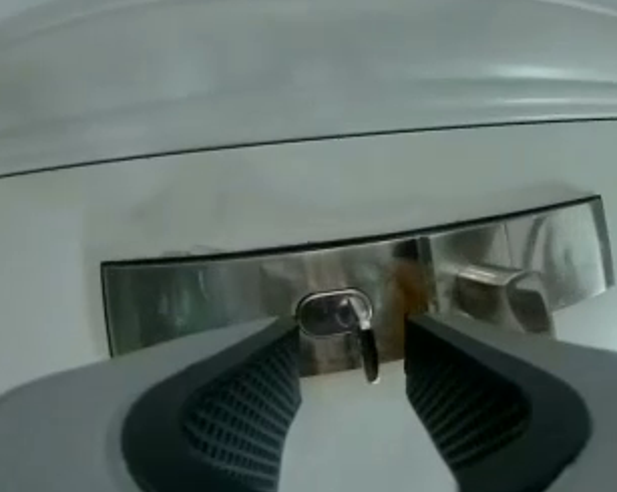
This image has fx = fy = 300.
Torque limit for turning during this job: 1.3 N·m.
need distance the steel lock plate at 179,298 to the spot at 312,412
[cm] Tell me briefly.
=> I'd say 9.7 centimeters.
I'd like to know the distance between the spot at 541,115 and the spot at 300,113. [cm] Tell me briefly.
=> They're about 19.1 centimeters apart.
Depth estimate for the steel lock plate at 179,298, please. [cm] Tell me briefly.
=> The steel lock plate at 179,298 sits about 16.3 centimeters away.
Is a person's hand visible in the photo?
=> No, there isn't one.
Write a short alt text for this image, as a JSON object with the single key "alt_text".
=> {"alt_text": "Two dark ridged gripper fingers in front of a shiny metal plate with a key in its lock, on a pale surface"}
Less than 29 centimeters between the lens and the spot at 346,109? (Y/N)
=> Y
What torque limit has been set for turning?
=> 1.3 N·m
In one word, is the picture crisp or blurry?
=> Blurry
